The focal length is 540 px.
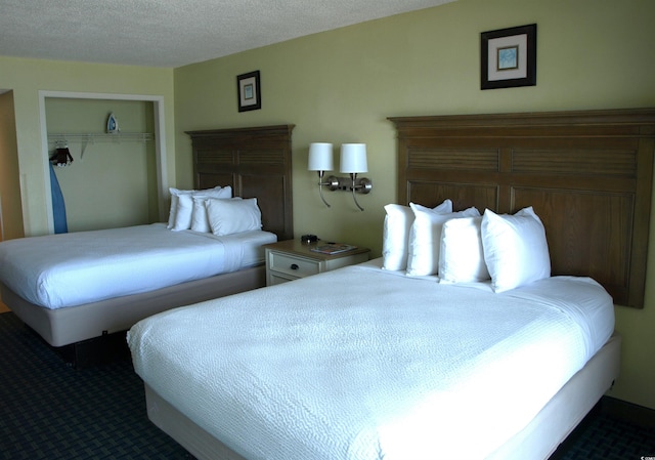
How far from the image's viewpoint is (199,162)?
527 centimetres

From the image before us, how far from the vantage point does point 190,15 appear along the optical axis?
3.36 m

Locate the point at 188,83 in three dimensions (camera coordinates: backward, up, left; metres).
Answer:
(-5.34, 1.45, 1.38)

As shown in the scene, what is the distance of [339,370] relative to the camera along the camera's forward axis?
1.71 m

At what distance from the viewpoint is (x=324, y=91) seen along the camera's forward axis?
3943 mm

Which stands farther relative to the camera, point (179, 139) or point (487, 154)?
point (179, 139)

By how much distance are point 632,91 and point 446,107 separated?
3.30 feet

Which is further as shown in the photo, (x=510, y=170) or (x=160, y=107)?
(x=160, y=107)

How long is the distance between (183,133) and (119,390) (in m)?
3.07

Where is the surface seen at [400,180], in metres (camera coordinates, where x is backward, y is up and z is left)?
(-3.45, 0.31, -0.47)

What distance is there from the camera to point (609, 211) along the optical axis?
259 centimetres

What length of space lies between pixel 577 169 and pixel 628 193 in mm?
261

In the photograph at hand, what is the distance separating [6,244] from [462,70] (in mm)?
3458

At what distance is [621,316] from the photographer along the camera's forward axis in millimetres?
2646

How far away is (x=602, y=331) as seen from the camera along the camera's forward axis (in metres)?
2.36

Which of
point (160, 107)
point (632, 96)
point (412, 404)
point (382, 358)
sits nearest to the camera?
point (412, 404)

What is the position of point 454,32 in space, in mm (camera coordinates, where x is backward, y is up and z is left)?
(-3115, 1143, -737)

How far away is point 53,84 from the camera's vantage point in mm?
4895

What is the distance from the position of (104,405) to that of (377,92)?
98.6 inches

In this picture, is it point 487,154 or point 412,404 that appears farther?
point 487,154

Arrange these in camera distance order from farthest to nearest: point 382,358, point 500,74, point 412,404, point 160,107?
point 160,107 → point 500,74 → point 382,358 → point 412,404

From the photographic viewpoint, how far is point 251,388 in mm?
1643

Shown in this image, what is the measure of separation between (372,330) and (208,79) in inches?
147
